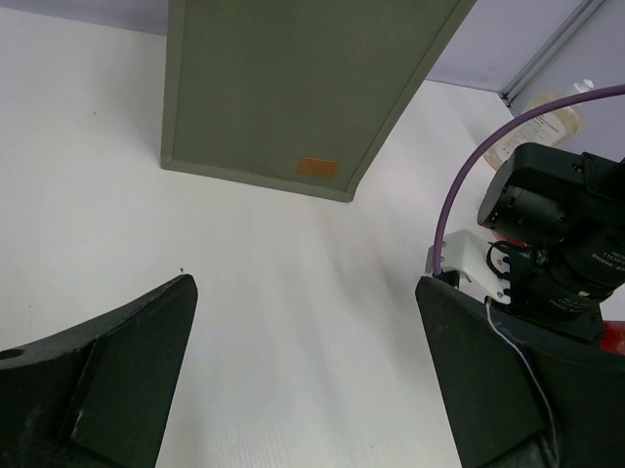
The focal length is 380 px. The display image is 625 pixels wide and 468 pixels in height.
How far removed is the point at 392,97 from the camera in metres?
0.398

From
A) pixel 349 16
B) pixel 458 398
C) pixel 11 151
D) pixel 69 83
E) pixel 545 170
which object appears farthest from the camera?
pixel 69 83

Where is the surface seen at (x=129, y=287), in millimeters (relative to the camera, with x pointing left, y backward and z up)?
(173, -355, -47)

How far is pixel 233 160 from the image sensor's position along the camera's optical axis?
451 millimetres

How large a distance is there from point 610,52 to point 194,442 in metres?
0.990

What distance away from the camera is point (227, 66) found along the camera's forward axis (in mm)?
354

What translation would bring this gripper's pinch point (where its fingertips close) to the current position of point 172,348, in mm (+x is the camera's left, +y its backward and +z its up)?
(44, 26, -17)

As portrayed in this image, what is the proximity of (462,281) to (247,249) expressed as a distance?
0.735 feet

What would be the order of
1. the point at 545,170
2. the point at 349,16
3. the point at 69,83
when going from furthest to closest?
the point at 69,83 > the point at 349,16 > the point at 545,170

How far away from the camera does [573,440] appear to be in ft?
0.213

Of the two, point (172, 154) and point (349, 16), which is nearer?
point (349, 16)

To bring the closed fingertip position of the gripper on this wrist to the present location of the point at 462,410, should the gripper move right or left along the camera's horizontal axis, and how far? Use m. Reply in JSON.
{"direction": "right", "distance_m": 0.044}

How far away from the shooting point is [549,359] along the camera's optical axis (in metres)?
0.071

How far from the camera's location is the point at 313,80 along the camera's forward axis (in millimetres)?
373

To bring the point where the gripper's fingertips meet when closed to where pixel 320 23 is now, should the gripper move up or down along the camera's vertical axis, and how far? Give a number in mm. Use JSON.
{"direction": "up", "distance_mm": 205}

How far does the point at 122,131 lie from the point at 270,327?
0.293 m

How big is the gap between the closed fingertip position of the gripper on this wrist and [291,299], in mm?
264

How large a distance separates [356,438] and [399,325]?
135mm

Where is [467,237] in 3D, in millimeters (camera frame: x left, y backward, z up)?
(-140, -346, 0)

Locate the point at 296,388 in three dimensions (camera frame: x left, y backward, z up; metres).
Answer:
(0.017, -0.359, -0.143)

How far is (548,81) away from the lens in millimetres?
869

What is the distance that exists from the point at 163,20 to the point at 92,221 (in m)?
0.374

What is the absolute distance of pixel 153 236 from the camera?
391mm

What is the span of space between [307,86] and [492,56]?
664mm

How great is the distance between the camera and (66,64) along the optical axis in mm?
479

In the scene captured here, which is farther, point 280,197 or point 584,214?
point 280,197
